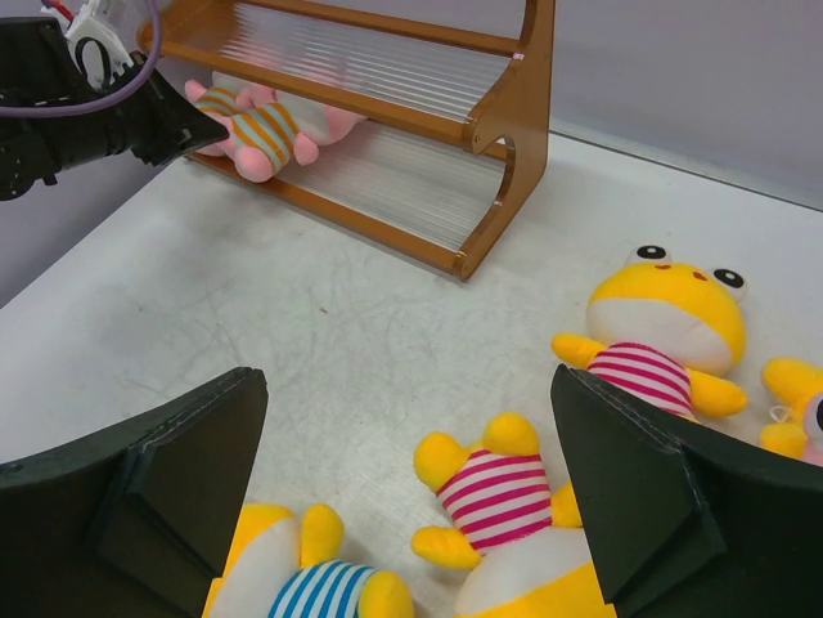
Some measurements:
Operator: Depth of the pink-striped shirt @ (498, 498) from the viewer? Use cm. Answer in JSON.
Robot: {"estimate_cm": 34.8}
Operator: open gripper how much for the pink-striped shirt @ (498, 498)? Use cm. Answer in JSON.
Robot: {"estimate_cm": 7.4}
